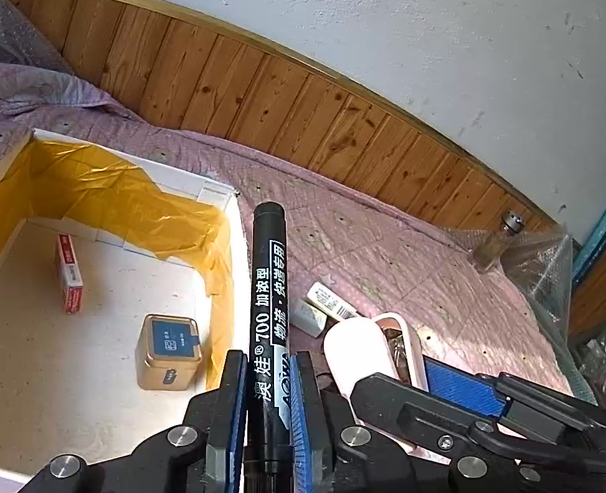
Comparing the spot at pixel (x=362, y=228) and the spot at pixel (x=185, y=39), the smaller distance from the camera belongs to the spot at pixel (x=185, y=39).
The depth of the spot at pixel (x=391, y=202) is ninety centimetres.
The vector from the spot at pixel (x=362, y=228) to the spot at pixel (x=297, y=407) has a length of sixty-nine centimetres.
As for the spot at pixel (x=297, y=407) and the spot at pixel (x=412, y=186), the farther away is the spot at pixel (x=412, y=186).
